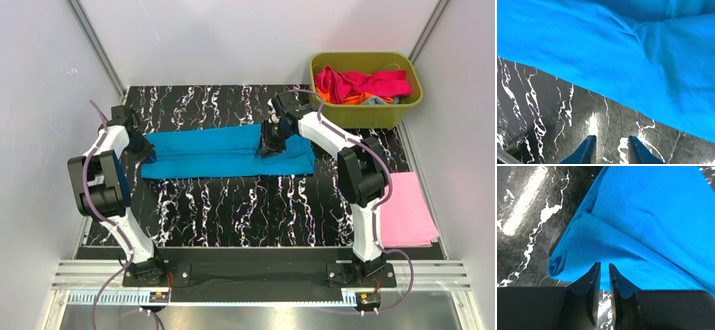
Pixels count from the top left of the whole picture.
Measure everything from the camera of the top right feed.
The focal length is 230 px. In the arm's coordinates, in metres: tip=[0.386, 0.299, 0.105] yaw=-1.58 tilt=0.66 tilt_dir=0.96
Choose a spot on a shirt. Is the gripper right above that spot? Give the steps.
Shirt: at (659, 41)
Where the gripper would land: (661, 92)
Error right in the image ≈ 0.002 m
Error up in the image ≈ 0.049 m
Image right, in the arm's axes = (cos(yaw), sin(yaw)) = (cos(-1.58), sin(-1.58)) = (-0.009, -1.000)
Image up, in the arm's axes = (-sin(yaw), cos(yaw)) = (1.000, -0.009)
Move = error right × image right + error up × image up = 0.002 × (-0.009, -1.000) + 0.049 × (1.000, -0.009) = (0.049, -0.002) m
Goal = tip + move = (0.386, 0.299) + (0.049, -0.002) = (0.435, 0.297) m
Length of the move = √(0.049² + (-0.002)²) = 0.049 m
Lined up (within 0.02 m)? 0.049 ≥ 0.02, so no
